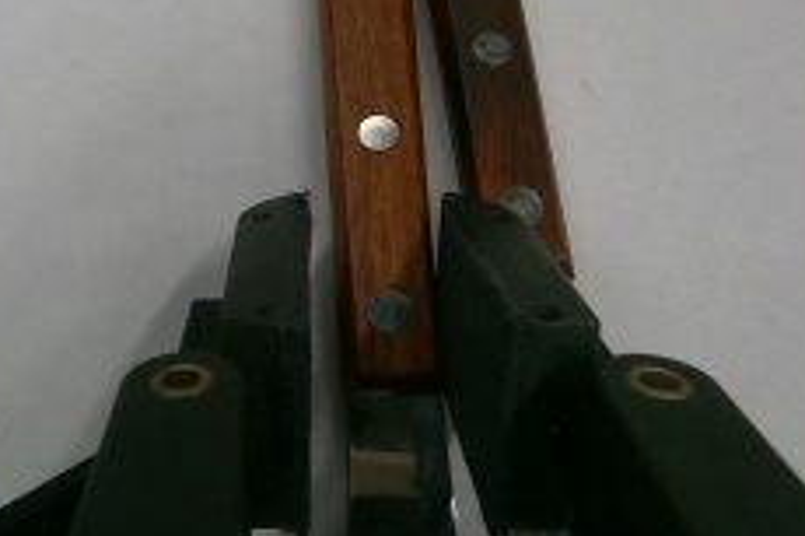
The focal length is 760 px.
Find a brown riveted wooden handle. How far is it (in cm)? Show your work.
Pixel: (376, 176)
Edges: (326, 116), (417, 111)
Size in pixels = √((417 − 326)² + (116 − 111)²) = 91 px
True size ≈ 1.2 cm
Distance from the camera = focal length × true size ÷ size in pixels = 760 × 1.2 ÷ 91 = 10.0 cm
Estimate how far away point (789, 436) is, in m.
0.10
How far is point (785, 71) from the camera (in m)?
0.13
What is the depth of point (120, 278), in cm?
11.5
